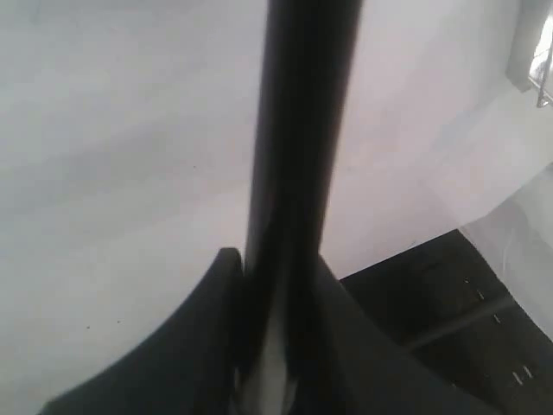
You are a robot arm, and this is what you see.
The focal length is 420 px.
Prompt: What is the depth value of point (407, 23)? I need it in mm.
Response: Roughly 164 mm from the viewpoint.

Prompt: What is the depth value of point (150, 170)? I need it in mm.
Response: Roughly 166 mm from the viewpoint.

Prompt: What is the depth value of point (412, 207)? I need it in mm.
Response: Roughly 404 mm from the viewpoint.

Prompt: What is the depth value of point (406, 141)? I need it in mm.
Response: Roughly 260 mm from the viewpoint.

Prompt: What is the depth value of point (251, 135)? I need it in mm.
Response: Roughly 176 mm from the viewpoint.

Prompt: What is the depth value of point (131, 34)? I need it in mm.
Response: Roughly 115 mm from the viewpoint.

